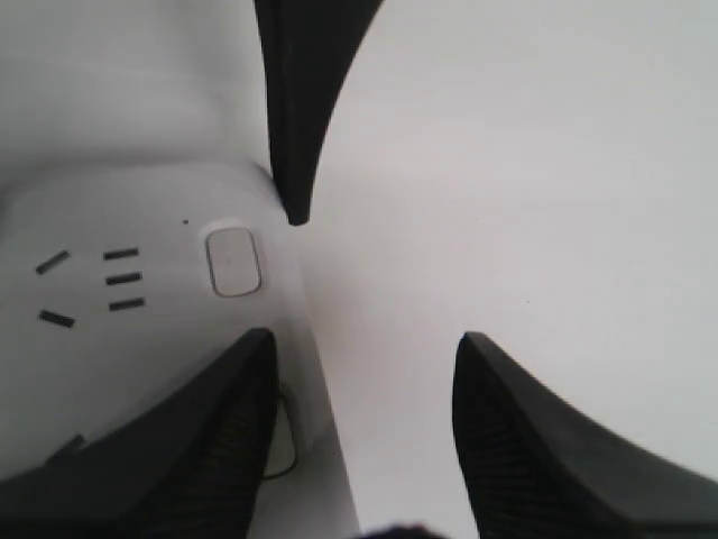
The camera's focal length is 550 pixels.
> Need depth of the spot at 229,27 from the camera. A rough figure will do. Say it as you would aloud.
eighteen centimetres
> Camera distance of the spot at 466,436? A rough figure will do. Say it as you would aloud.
eleven centimetres
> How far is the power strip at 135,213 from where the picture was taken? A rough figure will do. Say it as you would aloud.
thirteen centimetres
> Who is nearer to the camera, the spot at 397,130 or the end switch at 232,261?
the end switch at 232,261
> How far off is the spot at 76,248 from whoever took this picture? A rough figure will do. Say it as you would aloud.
twelve centimetres
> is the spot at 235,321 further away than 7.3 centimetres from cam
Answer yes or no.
yes
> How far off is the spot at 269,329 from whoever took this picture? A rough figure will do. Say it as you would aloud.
thirteen centimetres
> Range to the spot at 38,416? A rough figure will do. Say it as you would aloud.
eleven centimetres
